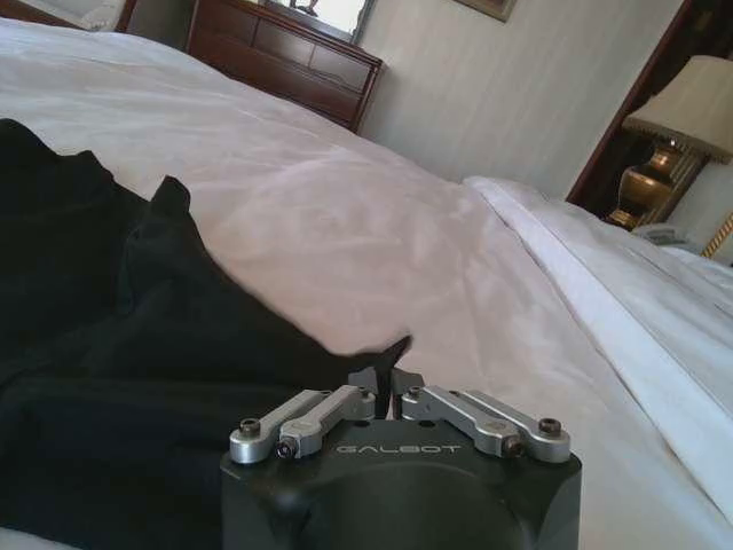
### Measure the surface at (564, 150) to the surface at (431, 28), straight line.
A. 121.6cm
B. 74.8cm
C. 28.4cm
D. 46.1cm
A

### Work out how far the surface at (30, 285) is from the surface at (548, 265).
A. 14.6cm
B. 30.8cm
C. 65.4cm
C

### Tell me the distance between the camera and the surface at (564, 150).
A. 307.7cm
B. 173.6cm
A

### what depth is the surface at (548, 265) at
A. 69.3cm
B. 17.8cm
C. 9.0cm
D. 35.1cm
A

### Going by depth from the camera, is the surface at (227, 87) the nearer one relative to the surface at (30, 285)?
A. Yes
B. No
B

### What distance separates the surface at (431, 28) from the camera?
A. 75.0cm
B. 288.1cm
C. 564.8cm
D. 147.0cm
B

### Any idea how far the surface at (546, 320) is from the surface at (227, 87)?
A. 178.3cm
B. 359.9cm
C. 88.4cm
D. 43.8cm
C

